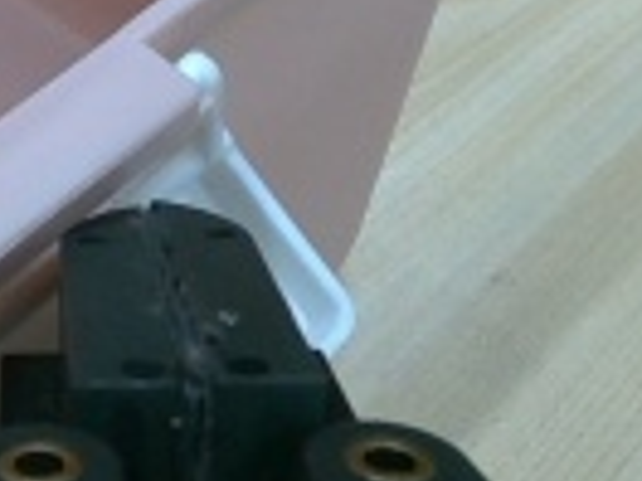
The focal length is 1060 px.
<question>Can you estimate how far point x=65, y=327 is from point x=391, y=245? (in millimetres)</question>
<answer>My estimate is 178 millimetres.</answer>
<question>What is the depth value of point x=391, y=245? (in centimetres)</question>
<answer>It's 25.3 centimetres away.</answer>
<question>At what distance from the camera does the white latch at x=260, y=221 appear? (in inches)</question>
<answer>It's about 3.9 inches away.</answer>
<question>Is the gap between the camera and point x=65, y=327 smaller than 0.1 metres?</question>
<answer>yes</answer>
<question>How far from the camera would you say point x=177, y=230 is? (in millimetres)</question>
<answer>Its depth is about 91 millimetres.</answer>
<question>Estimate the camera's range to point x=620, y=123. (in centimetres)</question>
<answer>Looks like 28.6 centimetres.</answer>
